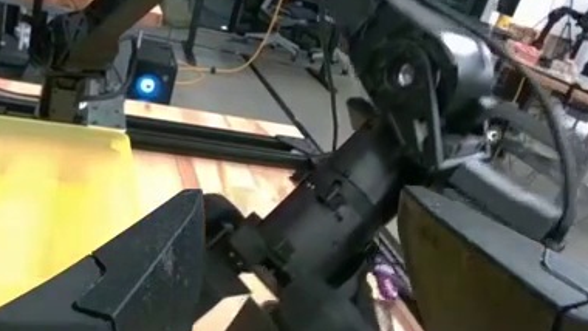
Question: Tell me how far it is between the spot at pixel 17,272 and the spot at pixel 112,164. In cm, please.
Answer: 16.5 cm.

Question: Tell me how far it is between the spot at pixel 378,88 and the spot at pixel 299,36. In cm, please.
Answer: 475.9 cm.

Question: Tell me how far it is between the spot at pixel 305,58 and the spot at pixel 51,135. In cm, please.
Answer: 468.3 cm.

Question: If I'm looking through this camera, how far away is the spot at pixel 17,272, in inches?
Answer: 16.2 in.

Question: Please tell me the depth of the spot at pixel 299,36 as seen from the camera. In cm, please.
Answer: 489.2 cm.

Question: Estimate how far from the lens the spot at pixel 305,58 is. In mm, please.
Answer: 5065 mm.

